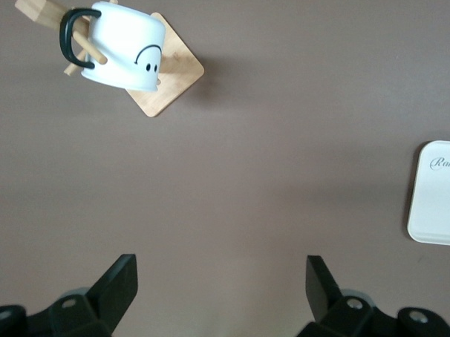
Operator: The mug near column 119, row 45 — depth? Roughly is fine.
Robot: I'd say 32 cm.
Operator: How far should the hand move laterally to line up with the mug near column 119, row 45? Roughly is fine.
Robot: Looks like 12 cm left.
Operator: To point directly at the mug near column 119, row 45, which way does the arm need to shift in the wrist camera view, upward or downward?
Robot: I'd say up.
